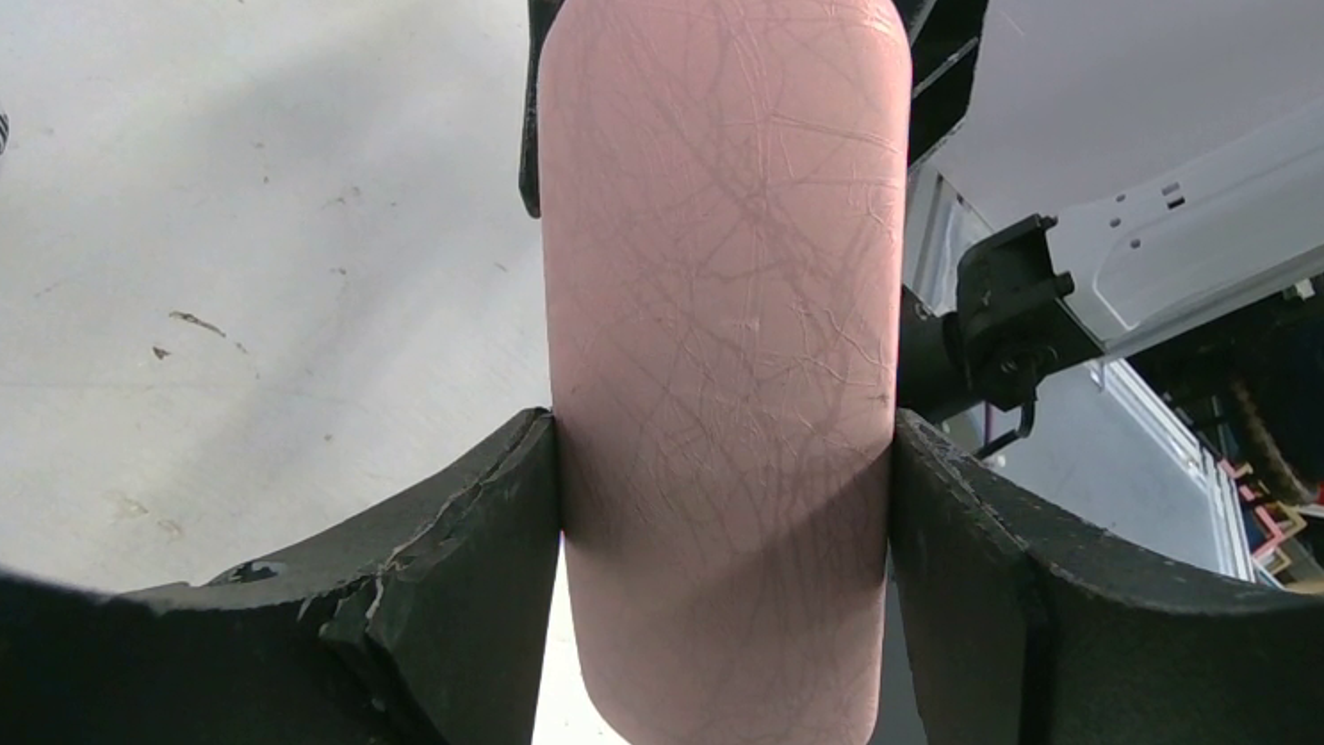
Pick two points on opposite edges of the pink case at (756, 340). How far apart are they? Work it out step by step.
Real size ≈ 5.7 cm
Edges: (549, 340), (897, 340)
Size in pixels = 897 − 549 = 348 px
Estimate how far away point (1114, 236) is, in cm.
40.9
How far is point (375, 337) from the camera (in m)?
0.31
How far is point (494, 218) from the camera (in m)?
0.39
